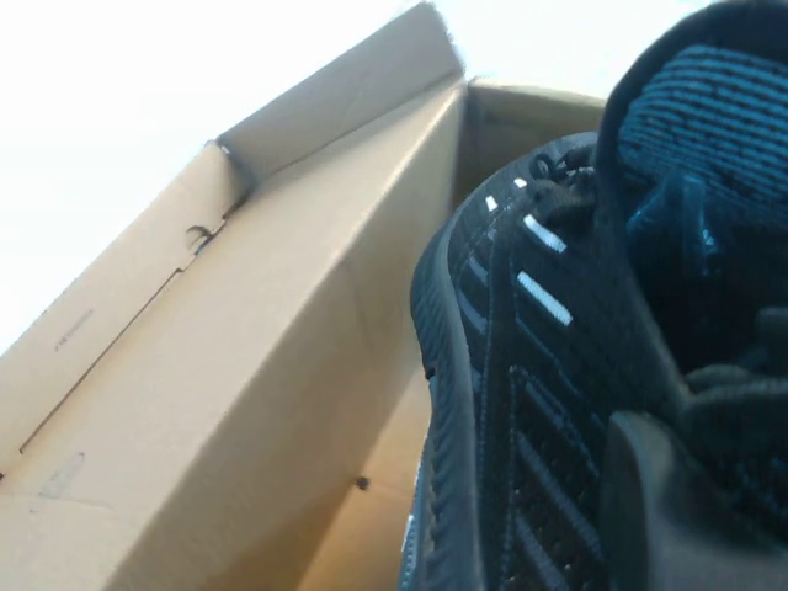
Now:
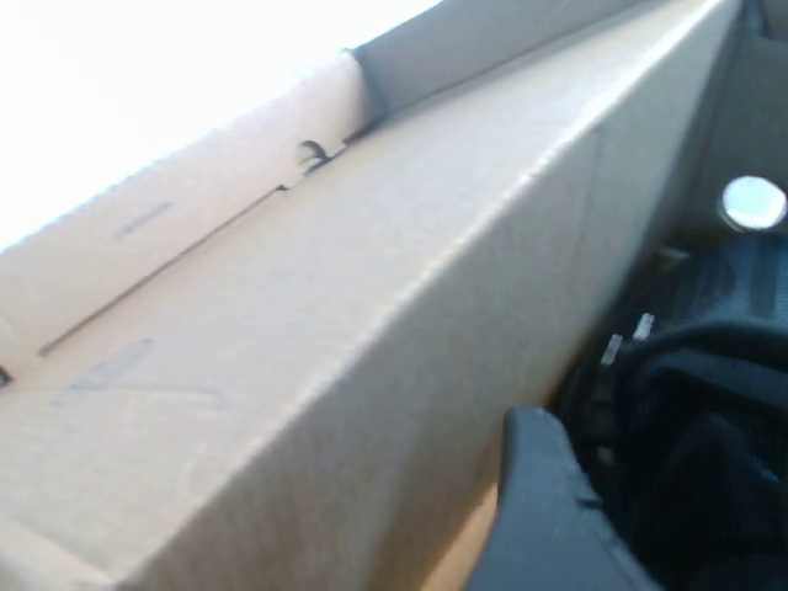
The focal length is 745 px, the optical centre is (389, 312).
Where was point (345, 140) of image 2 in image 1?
[224, 216]
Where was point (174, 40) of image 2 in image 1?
[64, 188]
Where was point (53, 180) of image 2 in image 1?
out of view
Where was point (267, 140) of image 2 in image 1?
[159, 237]
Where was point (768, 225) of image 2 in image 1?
hidden
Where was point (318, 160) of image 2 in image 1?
[205, 238]
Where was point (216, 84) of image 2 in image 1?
[107, 205]
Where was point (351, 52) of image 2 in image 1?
[214, 142]
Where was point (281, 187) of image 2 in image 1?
[178, 270]
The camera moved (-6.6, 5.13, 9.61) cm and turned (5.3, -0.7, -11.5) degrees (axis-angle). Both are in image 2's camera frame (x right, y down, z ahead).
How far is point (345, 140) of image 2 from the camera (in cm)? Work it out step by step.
In image 1: (224, 216)
Lens distortion: small
With the camera's turn undone = (224, 216) rotated by (-5.3, 0.7, 11.5) degrees = (250, 256)
Parallax in y = 256 - 140 = 116 px
Pixels from centre = 256 - 312 = -56 px
Depth = (focal length * move down - pixels from centre * move ahead) / parallax = (745 * 5.13 - (-56) * 9.61) / 116 = (3821.85 - (-538.16)) / 116 = 4360.01 / 116 = 37.6 cm
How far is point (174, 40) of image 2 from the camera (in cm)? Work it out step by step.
In image 1: (64, 188)
Lens distortion: small
With the camera's turn undone = (64, 188) rotated by (-5.3, 0.7, 11.5) degrees = (103, 198)
Parallax in y = 198 - 40 = 158 px
Pixels from centre = 198 - 312 = -114 px
Depth = (focal length * move down - pixels from centre * move ahead) / parallax = (745 * 5.13 - (-114) * 9.61) / 158 = (3821.85 - (-1095.54)) / 158 = 4917.39 / 158 = 31.1 cm
